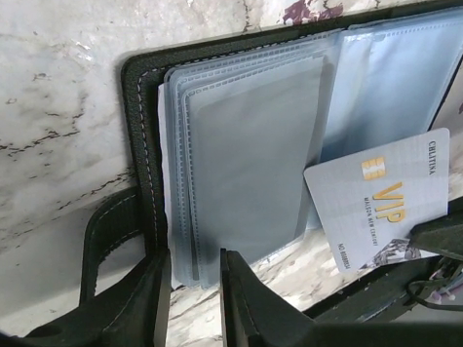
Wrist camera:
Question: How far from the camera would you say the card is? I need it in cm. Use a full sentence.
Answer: Along the camera's viewing axis, the card is 16.4 centimetres out.

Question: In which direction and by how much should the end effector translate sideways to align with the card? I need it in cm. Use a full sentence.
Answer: Relative to the jaws, the side-to-side position of the card is 7.6 centimetres to the right.

